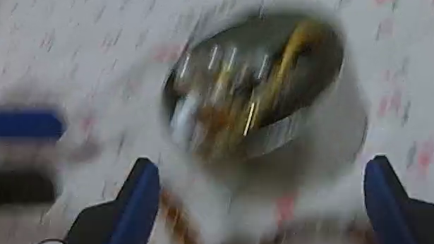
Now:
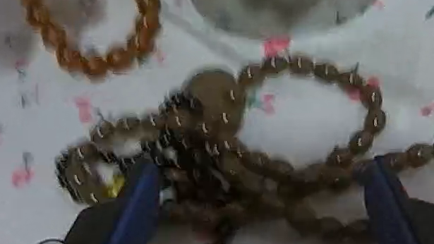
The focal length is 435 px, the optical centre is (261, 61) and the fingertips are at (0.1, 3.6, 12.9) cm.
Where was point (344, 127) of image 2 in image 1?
out of view
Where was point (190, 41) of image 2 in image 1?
[209, 221]
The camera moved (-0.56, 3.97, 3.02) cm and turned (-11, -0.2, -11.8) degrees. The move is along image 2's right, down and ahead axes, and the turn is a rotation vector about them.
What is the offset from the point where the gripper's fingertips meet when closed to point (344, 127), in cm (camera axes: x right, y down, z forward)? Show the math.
Same point in image 1: out of view, so can't triangulate
Estimated depth ≈ 15.1 cm
Right of the camera = (x − centre x) × depth / focal length = (344 − 261) × 15.1 / 435 = 2.9 cm
Down from the camera = (y − centre y) × depth / focal length = (127 − 61) × 15.1 / 435 = 2.3 cm
Offset = (right, down, depth) − fingertips = (2.9, 2.3, 15.1) − (0.1, 3.6, 12.9) = (2.8, -1.3, 2.2) cm
Between the fingers? no
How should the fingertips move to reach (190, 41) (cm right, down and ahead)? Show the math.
Same point in image 1: (209, 221)
Lens distortion: too large to triangulate
Estimated depth ≈ 19.1 cm
Right of the camera = (x − centre x) × depth / focal length = (190 − 261) × 19.1 / 435 = -3.1 cm
Down from the camera = (y − centre y) × depth / focal length = (41 − 61) × 19.1 / 435 = -0.9 cm
Offset = (right, down, depth) − fingertips = (-3.1, -0.9, 19.1) − (0.1, 3.6, 12.9) = (-3.2, -4.5, 6.2) cm
Between the fingers? no
